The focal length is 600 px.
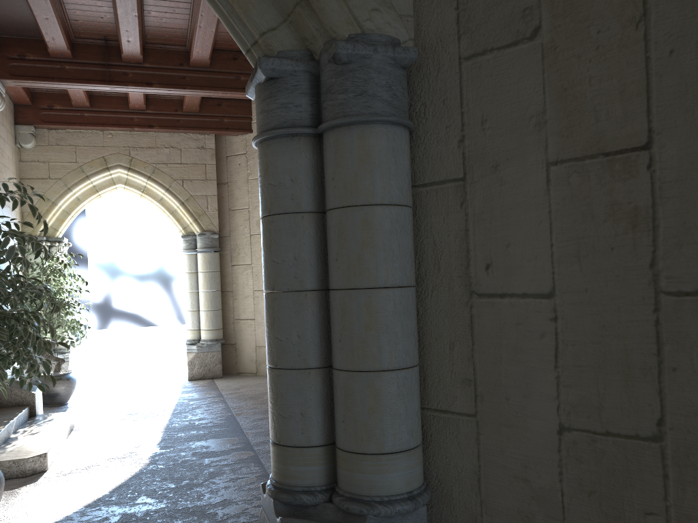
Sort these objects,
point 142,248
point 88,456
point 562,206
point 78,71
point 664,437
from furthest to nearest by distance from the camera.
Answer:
1. point 142,248
2. point 78,71
3. point 88,456
4. point 562,206
5. point 664,437

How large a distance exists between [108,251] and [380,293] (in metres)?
7.83

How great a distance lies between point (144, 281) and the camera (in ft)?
28.9

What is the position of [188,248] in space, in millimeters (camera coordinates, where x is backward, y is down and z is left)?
(-7319, -502, 1946)

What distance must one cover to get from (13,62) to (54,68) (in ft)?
1.04

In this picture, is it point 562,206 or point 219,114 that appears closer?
point 562,206

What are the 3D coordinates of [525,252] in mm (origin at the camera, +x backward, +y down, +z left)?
(-1603, -99, -469)

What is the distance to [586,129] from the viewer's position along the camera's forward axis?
1.48 m

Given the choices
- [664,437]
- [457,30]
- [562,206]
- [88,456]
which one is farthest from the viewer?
[88,456]

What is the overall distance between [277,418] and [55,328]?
14.8 feet

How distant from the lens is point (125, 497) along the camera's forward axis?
10.4 feet

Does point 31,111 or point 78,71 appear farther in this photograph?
point 31,111

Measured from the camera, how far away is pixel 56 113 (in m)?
6.63

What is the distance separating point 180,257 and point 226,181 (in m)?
1.97

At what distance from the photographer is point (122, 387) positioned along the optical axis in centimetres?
689

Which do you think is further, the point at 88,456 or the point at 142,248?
the point at 142,248

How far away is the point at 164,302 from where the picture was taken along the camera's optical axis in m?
8.87

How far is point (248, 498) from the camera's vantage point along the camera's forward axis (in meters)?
3.08

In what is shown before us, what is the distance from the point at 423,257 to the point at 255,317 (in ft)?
18.6

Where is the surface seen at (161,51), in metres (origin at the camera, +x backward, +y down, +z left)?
(-5.54, -2.19, 1.72)

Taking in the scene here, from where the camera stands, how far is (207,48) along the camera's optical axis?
520cm

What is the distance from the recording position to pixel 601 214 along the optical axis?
1462mm

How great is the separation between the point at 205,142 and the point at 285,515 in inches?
243
